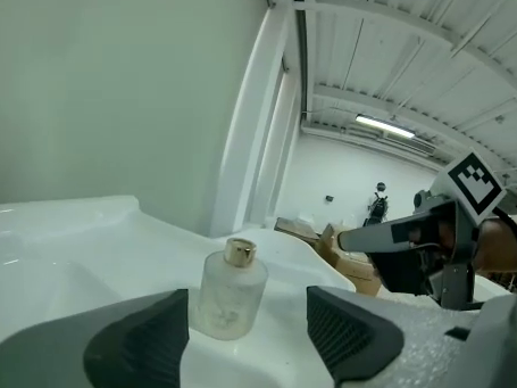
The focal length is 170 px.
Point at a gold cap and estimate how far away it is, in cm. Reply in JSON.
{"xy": [239, 249], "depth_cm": 15.7}
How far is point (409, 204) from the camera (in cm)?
370.4
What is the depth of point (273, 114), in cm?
215.2
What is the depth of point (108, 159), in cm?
43.3
